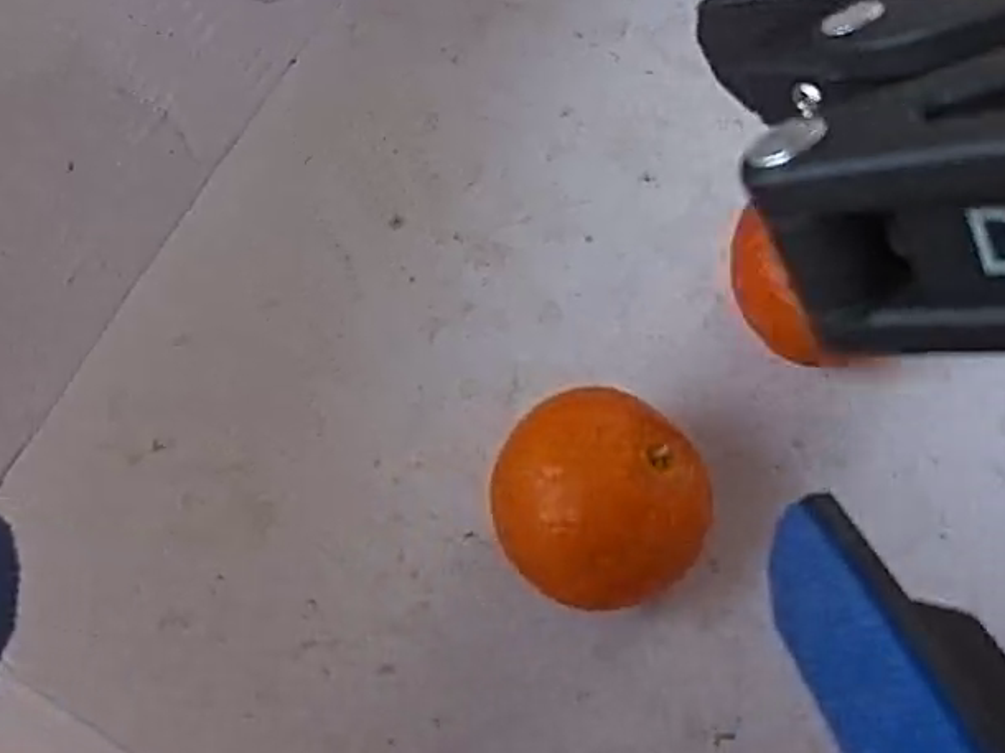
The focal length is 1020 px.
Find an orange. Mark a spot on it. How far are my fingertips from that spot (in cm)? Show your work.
Where the fingertips would meet: pixel (394, 504), depth ≈ 13.1 cm
Orange: pixel (597, 481), depth ≈ 16.8 cm
Ahead = object depth - fingertip depth = 16.8 - 13.1 = 3.7 cm
Right of the fingertips ≈ 3.5 cm
Down from the fingertips ≈ 0.7 cm
Total distance = √(ahead² + right² + down²) = √(3.7² + 3.5² + 0.7²) = 5.1 cm
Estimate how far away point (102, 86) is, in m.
0.22
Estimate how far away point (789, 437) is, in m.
0.20
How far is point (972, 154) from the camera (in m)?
0.06
